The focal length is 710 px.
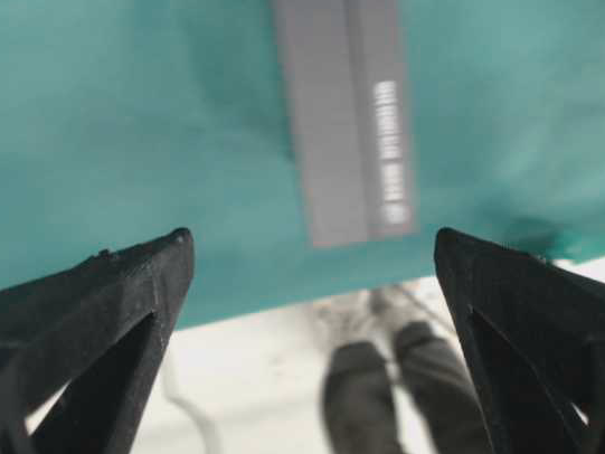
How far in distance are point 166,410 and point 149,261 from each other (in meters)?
1.31

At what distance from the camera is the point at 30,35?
0.36m

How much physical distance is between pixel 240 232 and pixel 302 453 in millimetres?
1160

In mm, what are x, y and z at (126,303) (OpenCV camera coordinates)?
(-31, 14, 128)

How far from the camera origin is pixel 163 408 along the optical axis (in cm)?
137.9

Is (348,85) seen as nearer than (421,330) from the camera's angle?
Yes

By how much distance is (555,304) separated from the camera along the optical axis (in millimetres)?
107

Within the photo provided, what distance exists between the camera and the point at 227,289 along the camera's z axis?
467 millimetres

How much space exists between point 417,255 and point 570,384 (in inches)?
15.03

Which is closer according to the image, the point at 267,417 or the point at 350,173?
the point at 350,173

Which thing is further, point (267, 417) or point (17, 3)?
point (267, 417)

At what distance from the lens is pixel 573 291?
0.11 m

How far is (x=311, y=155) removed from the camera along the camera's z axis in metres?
0.32

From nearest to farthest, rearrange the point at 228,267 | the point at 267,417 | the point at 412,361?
the point at 228,267
the point at 412,361
the point at 267,417

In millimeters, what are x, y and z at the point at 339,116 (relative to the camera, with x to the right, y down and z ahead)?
(16, -49, 315)

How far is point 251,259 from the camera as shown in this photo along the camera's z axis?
0.46 m

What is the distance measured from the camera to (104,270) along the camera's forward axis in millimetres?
130

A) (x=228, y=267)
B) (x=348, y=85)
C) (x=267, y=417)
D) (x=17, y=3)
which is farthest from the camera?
(x=267, y=417)

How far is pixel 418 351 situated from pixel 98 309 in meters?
1.18

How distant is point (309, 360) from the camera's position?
136.2 centimetres

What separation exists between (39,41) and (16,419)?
311 millimetres

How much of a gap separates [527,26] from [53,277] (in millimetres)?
344

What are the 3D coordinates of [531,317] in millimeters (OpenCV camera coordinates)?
(34, 13, 105)
